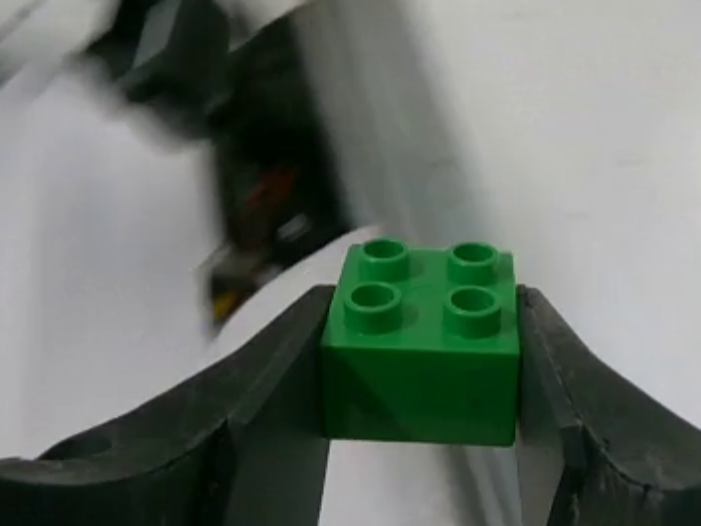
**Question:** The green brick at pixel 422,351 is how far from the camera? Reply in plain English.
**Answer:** The camera is separated from the green brick at pixel 422,351 by 11.9 cm.

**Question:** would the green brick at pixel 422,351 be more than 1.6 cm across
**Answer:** Yes

